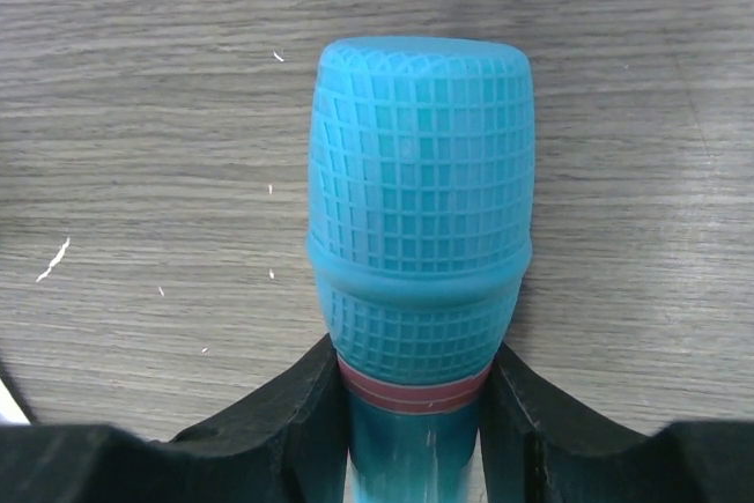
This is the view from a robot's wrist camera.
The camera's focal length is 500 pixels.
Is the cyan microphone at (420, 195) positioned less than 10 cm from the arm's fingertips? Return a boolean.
True
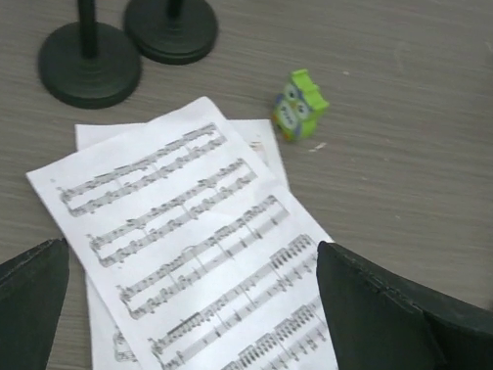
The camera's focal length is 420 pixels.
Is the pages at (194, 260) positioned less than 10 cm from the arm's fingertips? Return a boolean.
False
